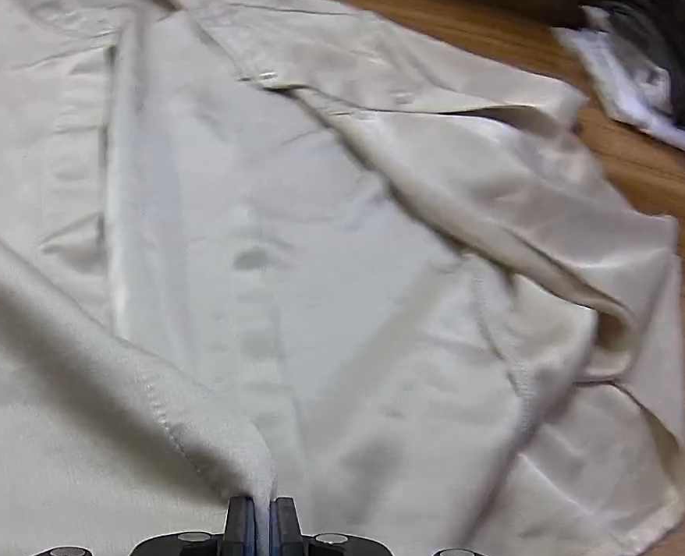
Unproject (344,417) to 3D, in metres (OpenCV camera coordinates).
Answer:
(0.001, 0.050, 0.205)

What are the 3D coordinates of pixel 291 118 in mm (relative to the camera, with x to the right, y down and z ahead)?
(-26, -89, 312)

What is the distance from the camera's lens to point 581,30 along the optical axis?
52.2 centimetres

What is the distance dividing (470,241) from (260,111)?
0.438 ft

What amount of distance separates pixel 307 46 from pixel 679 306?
27.6cm

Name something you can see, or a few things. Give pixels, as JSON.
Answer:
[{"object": "cream short-sleeved shirt", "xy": [44, 285]}]

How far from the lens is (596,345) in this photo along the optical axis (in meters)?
0.259

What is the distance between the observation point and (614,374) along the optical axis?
9.76 inches

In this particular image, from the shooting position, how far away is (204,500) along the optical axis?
0.149 meters

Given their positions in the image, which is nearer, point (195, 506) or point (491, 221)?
point (195, 506)

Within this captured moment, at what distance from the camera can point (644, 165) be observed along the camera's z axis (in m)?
0.403

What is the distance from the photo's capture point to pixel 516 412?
21.5cm

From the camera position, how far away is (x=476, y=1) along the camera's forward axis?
53.3cm

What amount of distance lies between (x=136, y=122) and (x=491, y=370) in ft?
0.695

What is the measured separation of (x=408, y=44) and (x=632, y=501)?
1.089 ft

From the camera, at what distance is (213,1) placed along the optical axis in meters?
0.377

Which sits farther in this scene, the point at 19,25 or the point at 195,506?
the point at 19,25

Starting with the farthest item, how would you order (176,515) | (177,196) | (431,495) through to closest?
1. (177,196)
2. (431,495)
3. (176,515)
